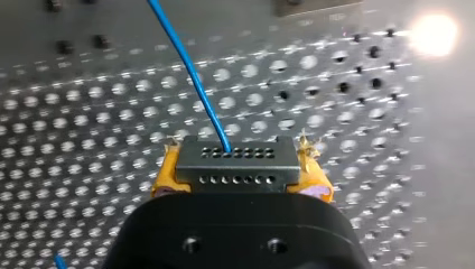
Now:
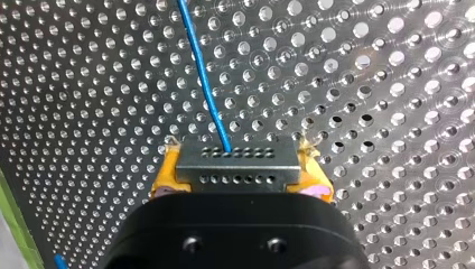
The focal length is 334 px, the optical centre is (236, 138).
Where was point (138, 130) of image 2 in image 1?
out of view
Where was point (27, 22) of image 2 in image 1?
out of view
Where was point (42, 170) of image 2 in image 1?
out of view
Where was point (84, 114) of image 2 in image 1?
out of view
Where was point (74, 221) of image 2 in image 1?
out of view
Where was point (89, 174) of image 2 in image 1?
out of view
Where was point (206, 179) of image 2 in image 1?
moved
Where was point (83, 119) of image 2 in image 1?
out of view
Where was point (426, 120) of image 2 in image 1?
out of view
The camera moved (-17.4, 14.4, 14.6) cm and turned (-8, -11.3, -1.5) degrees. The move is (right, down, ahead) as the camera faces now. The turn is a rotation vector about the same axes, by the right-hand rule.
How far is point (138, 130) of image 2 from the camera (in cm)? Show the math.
Same point in image 1: out of view, so can't triangulate
Depth by eye: about 32.2 cm
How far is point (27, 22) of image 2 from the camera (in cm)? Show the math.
Same point in image 1: out of view, so can't triangulate
Depth by eye: about 31.8 cm
